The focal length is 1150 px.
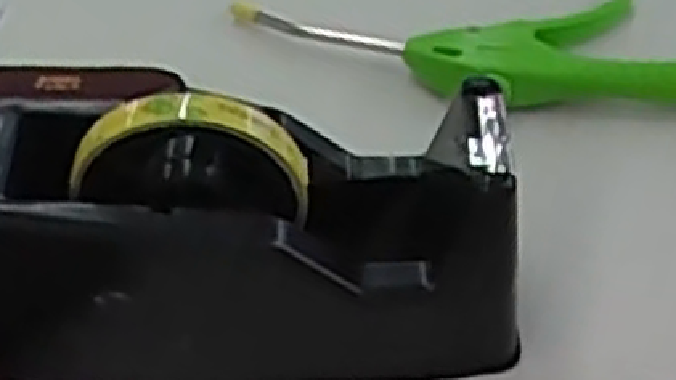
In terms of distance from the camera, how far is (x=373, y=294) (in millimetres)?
396

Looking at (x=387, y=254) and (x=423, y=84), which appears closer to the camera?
(x=387, y=254)

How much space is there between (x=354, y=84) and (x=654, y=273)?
160 millimetres

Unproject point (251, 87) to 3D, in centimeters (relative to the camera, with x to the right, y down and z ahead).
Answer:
(-4.4, -5.1, 57.5)

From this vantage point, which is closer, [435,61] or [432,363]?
[432,363]

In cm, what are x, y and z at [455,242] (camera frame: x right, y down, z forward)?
(3.9, 1.8, 38.8)

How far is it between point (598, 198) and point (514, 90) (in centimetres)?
5.8

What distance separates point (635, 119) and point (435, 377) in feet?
0.533

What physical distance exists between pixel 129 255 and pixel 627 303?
0.679ft

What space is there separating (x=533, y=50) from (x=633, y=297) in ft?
0.388

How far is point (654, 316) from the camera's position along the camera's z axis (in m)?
0.466

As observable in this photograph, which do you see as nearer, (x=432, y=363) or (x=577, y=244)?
(x=432, y=363)

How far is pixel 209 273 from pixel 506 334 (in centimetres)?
11.0

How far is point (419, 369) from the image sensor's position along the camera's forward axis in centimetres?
42.2

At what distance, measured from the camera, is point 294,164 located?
0.388 m

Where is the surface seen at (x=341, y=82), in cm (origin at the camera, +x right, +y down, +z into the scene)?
(0.1, -5.0, 54.3)

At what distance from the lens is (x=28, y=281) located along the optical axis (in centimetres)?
38.5

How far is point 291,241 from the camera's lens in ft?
1.249

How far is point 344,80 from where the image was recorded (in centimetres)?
54.2

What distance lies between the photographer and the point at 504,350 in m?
0.421

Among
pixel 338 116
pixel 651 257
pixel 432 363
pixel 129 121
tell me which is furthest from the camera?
pixel 338 116

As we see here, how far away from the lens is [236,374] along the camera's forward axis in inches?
16.54

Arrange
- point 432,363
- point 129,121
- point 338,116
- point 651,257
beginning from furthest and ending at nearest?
1. point 338,116
2. point 651,257
3. point 432,363
4. point 129,121
